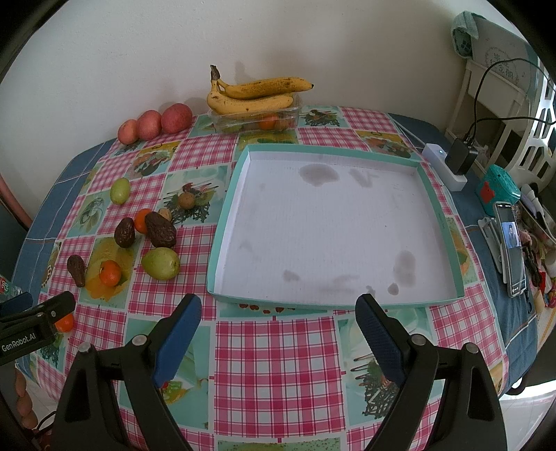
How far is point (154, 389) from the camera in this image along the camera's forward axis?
0.145 ft

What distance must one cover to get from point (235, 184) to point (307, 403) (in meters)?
0.266

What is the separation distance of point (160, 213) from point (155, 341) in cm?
23.4

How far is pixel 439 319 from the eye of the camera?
184 millimetres

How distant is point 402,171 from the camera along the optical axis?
0.299 metres

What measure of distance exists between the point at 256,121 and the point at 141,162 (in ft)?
0.828

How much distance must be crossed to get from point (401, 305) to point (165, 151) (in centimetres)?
47.8

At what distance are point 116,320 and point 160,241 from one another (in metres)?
0.121

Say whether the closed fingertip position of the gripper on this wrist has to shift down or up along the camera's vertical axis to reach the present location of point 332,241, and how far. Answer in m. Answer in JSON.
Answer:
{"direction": "up", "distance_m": 0.033}

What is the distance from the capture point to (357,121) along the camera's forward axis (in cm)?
41.6

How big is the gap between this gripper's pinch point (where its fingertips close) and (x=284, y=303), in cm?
6.9

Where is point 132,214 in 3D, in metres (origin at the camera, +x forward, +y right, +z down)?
(0.292, -0.238, -0.040)

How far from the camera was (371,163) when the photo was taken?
304 millimetres

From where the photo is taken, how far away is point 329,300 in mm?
209

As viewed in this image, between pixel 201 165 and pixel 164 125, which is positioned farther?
pixel 164 125

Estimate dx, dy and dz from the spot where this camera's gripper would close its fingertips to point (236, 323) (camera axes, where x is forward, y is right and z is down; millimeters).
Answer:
(73, -43, 50)

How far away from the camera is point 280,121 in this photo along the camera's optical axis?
0.364 m

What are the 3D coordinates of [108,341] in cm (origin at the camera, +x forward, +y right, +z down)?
(18.0, -21.1, 12.9)

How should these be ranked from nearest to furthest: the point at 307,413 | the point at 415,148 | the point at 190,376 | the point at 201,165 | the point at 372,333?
1. the point at 372,333
2. the point at 307,413
3. the point at 190,376
4. the point at 201,165
5. the point at 415,148

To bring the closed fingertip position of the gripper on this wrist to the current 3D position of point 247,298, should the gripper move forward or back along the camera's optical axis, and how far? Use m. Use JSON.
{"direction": "forward", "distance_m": 0.067}

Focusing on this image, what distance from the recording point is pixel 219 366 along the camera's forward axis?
17.6cm

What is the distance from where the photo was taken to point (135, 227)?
9.81 inches

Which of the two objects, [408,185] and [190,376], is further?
[408,185]

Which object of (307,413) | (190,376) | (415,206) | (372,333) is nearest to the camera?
(372,333)

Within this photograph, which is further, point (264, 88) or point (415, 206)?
point (264, 88)

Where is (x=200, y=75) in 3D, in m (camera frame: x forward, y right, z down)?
(0.386, -0.187, -0.401)

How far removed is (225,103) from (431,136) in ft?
1.675
